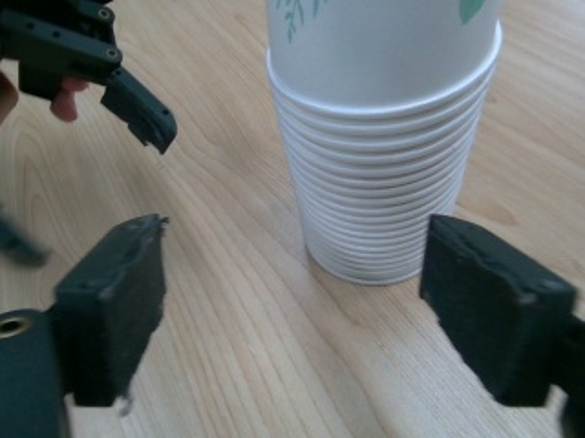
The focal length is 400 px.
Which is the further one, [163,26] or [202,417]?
[163,26]

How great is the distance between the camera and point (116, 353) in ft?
0.213

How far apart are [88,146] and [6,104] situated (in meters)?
0.106

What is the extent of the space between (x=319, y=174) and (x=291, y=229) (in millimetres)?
87

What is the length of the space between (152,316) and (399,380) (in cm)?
12.4

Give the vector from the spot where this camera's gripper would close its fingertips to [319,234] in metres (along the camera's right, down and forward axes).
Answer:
(0.012, 0.001, 0.068)

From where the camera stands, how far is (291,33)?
0.108 metres

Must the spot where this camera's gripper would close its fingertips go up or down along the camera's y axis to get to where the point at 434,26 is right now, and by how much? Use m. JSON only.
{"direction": "up", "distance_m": 0.054}

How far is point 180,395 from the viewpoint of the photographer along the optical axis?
0.180 meters

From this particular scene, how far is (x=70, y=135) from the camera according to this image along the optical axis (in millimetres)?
310

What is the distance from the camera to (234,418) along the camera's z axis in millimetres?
171

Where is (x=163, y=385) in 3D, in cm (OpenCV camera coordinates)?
(-6.1, 7.9, 18.3)

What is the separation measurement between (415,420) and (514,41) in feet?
0.864

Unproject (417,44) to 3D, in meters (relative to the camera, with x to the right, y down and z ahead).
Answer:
(0.032, -0.044, 0.103)

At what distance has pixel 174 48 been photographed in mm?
362

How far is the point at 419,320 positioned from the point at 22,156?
31.7 centimetres

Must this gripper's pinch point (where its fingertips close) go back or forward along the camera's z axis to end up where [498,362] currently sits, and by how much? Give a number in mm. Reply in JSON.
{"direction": "back", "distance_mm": 38}

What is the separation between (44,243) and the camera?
0.246 m

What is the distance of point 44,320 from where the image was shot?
61 mm

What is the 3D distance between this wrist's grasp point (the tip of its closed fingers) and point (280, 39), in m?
0.058

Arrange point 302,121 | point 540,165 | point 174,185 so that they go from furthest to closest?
point 174,185, point 540,165, point 302,121

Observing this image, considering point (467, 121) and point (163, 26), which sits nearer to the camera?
point (467, 121)

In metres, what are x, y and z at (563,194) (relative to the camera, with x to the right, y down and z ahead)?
(0.137, -0.013, 0.212)

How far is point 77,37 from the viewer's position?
17.4 centimetres

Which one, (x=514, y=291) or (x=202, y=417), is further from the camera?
(x=202, y=417)

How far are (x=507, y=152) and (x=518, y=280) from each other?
0.188 metres

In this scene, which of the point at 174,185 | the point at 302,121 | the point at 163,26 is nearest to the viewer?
the point at 302,121
